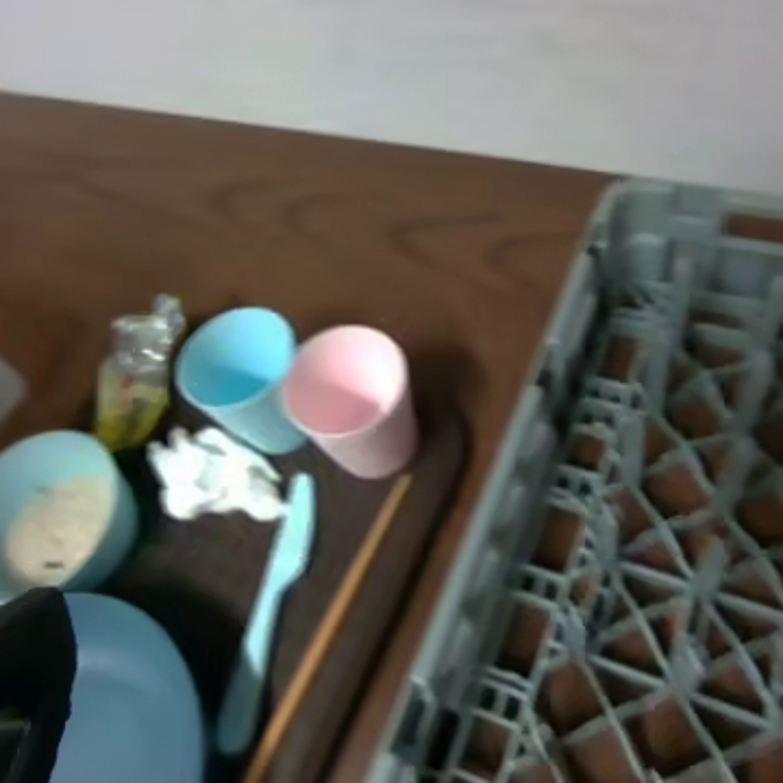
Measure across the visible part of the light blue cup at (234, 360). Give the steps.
Actual size: about 8.5 cm
Edge pixels: (230, 311), (242, 441)
Size in pixels = sqrt((242 - 230)^2 + (441 - 311)^2) = 131 px
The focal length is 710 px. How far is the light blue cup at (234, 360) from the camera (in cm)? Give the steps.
Depth = focal length * actual size / size in pixels = 710 * 8.5 / 131 = 46.1 cm
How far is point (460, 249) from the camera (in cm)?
57.1
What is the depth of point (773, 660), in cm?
36.1
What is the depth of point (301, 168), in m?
0.660
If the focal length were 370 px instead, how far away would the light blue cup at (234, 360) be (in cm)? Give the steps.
Depth = focal length * actual size / size in pixels = 370 * 8.5 / 131 = 24.0 cm
